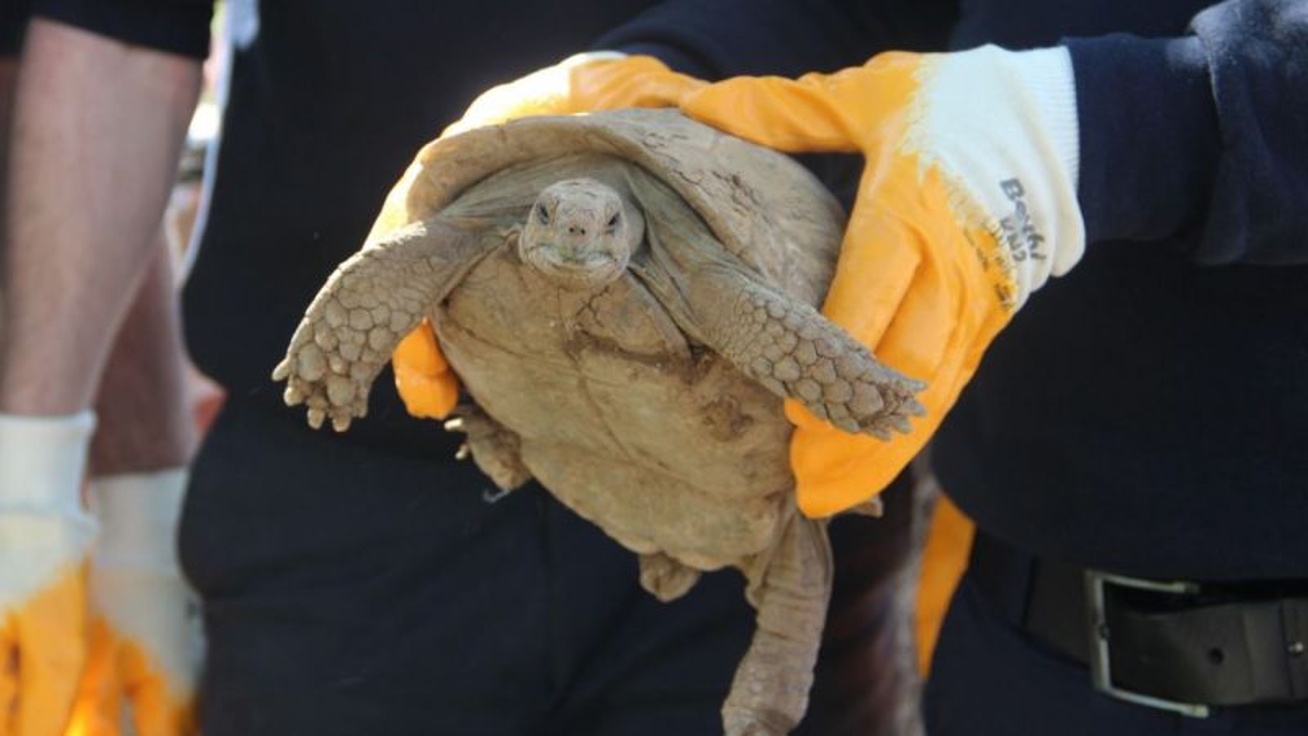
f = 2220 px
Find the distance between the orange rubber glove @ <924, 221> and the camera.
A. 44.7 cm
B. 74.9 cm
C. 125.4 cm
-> B
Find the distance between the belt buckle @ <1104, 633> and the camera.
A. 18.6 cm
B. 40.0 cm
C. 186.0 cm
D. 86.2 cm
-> D
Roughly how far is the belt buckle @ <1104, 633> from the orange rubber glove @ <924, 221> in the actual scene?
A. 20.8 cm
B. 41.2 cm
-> A
